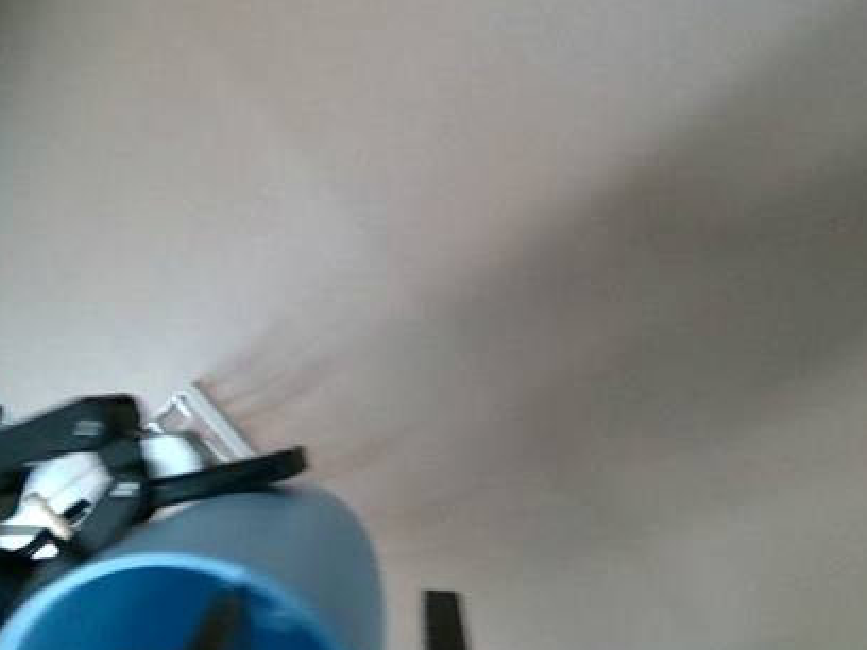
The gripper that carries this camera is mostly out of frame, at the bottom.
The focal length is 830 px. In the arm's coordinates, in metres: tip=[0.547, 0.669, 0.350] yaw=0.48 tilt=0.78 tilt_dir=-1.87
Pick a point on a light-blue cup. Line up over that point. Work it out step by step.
Light-blue cup: pixel (290, 546)
Spot straight below the gripper: (771, 102)
Gap right in the image ≈ -0.027 m
Gap up in the image ≈ -0.009 m
Image right, in the arm's axes = (cos(yaw), sin(yaw)) = (cos(0.48), sin(0.48)) = (0.887, 0.462)
Image up, in the arm's axes = (-sin(yaw), cos(yaw)) = (-0.462, 0.887)
Move = gap right × image right + gap up × image up = -0.027 × (0.887, 0.462) + (-0.009) × (-0.462, 0.887) = (-0.020, -0.020) m
New position = tip + move = (0.547, 0.669) + (-0.020, -0.020) = (0.527, 0.649) m
Distance to move = √((-0.020)² + (-0.020)²) = 0.028 m
Lined up already (within 0.02 m)? 0.028 ≥ 0.02, so no
